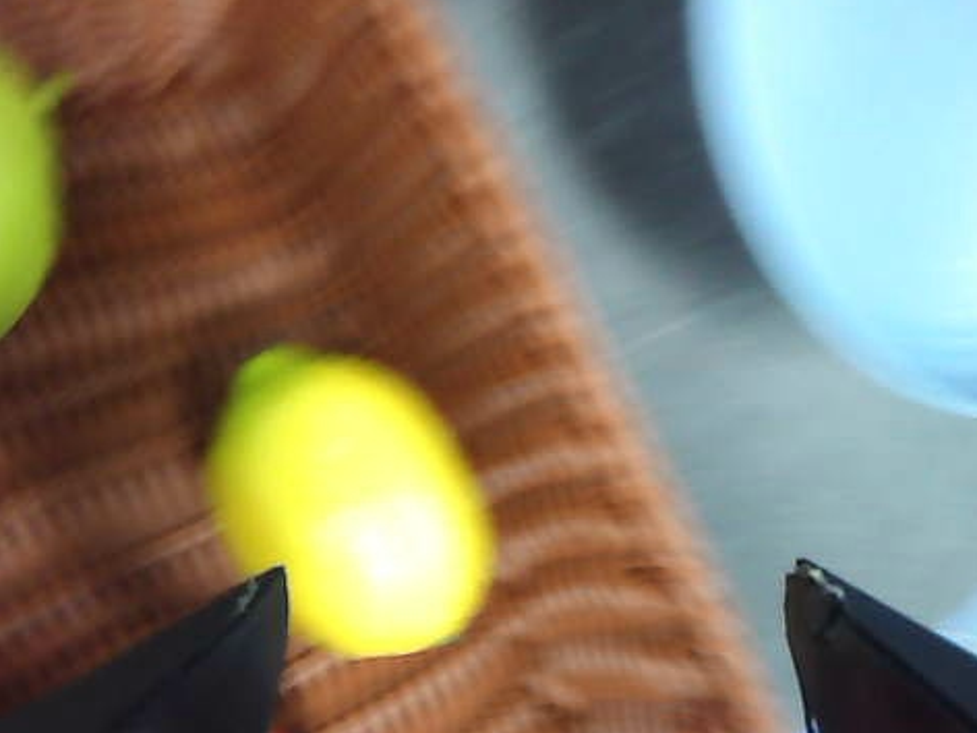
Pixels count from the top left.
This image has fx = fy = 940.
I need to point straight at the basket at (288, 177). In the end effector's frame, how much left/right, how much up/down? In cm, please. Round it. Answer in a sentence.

The alignment correction needed for the basket at (288, 177) in the gripper's frame is 7 cm left and 4 cm up.

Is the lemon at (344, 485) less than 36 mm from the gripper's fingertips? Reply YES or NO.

NO.

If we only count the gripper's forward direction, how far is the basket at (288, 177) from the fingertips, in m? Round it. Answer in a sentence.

Counting only the direction the gripper points, the basket at (288, 177) is ahead of the jaw tips by 0.15 m.

